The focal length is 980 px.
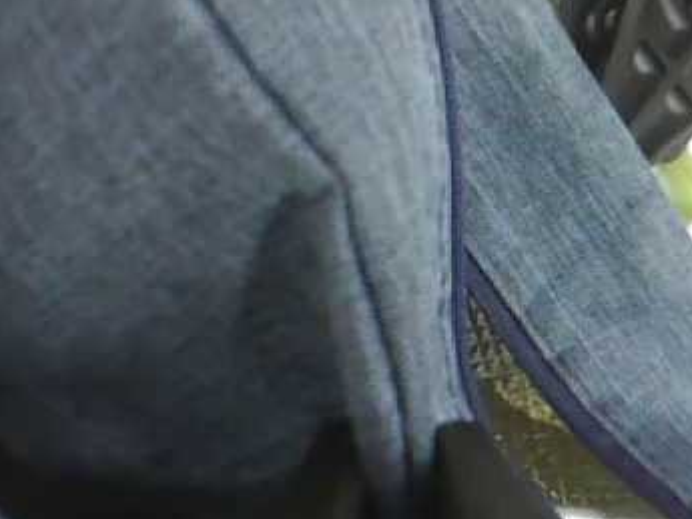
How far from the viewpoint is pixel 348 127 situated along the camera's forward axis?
99 millimetres

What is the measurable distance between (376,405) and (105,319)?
3.4 cm

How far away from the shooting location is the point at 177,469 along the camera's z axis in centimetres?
12.5

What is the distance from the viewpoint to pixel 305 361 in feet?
0.371

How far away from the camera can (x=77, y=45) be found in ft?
0.319

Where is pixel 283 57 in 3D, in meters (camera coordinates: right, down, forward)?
(-0.006, -0.020, 0.096)

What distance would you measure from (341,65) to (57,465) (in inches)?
2.55

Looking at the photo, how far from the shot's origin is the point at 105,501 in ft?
0.423

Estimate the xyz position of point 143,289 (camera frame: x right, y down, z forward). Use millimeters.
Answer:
(-22, 3, 110)

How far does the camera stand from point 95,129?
10.0cm

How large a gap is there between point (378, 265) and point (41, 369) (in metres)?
0.046

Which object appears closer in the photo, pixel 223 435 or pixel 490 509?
pixel 490 509

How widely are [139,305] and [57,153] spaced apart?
0.065 ft

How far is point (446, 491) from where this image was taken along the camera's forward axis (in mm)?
103

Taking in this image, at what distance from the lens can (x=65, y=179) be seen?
0.104 metres

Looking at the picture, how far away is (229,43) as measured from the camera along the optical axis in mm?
94

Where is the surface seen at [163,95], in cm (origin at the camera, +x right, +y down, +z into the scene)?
(-1.8, -1.6, 9.7)
